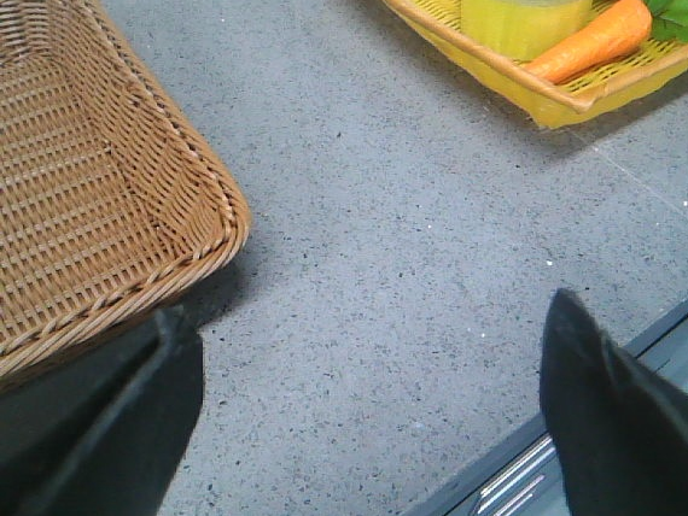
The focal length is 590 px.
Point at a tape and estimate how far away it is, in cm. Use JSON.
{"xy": [522, 6], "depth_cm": 46.6}
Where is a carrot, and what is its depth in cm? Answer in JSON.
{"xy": [616, 34], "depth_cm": 47.6}
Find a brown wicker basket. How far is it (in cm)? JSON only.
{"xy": [122, 209], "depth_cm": 37.2}
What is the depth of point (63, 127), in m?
0.421
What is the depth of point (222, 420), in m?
0.304
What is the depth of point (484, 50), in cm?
42.0
